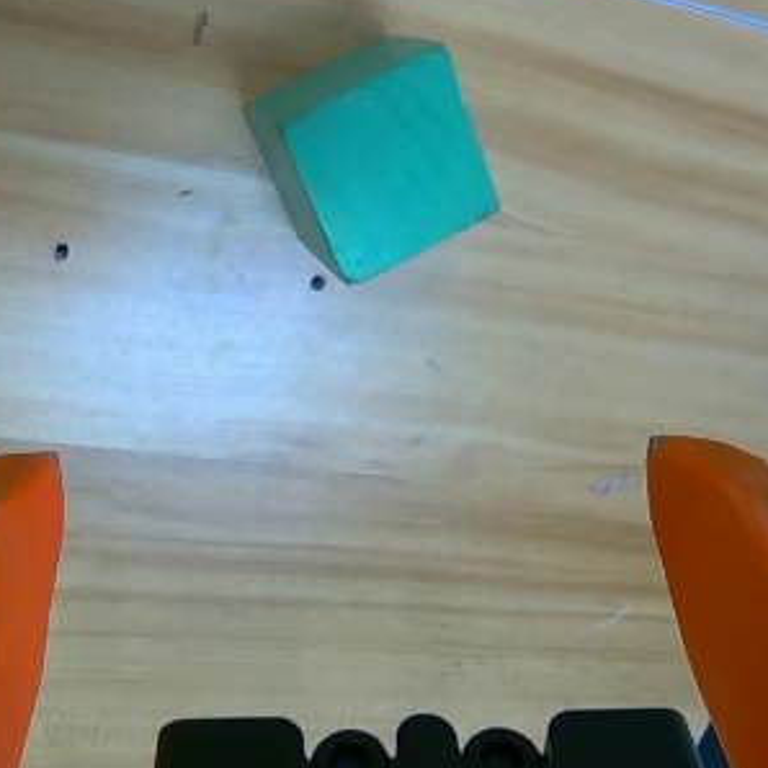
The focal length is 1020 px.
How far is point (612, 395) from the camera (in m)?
0.31
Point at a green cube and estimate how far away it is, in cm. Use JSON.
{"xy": [374, 153], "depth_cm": 22.0}
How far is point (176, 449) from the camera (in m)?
0.28
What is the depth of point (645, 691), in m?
0.36
